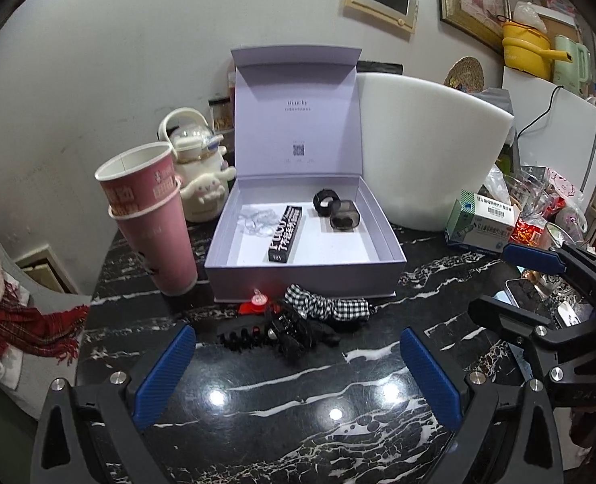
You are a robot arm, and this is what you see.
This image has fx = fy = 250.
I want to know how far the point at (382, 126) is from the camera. 356 millimeters
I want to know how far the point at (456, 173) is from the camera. 319 millimeters
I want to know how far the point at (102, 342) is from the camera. 220 millimeters
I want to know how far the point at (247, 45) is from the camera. 443 millimeters
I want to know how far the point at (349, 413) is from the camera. 181 millimeters
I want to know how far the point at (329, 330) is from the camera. 239 millimeters
